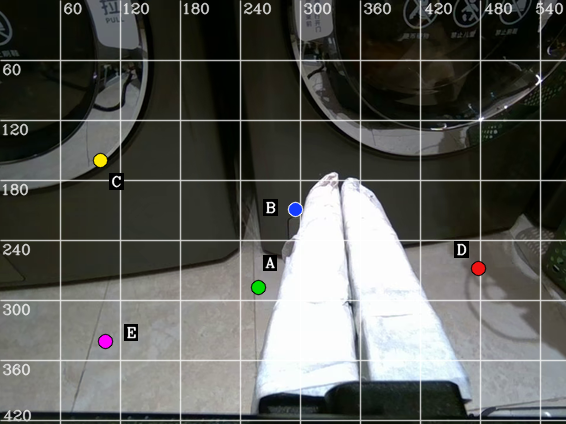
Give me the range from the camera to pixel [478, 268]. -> About 35.7 inches.
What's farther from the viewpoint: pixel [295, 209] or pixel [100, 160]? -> Pixel [295, 209].
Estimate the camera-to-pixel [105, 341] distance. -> About 32.3 inches.
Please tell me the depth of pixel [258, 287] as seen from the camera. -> About 35.4 inches.
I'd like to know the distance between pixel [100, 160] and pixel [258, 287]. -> About 16.7 inches.
